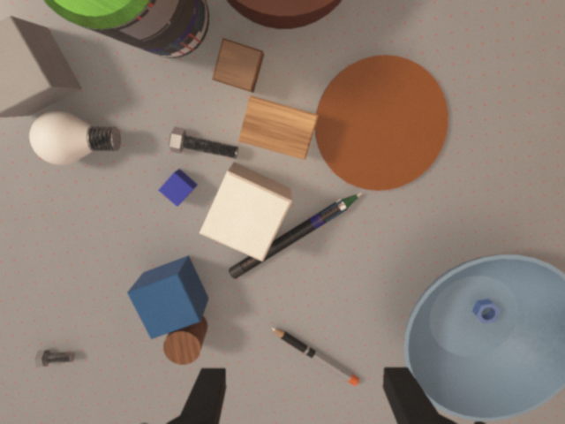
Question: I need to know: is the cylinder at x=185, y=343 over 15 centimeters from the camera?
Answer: Yes

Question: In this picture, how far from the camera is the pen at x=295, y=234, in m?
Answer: 0.326 meters

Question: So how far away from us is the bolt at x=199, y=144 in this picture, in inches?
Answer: 12.1 inches

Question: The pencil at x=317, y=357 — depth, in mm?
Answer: 353 millimeters

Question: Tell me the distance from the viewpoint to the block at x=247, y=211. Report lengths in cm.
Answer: 28.4 centimeters

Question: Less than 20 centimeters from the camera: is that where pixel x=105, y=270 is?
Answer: No

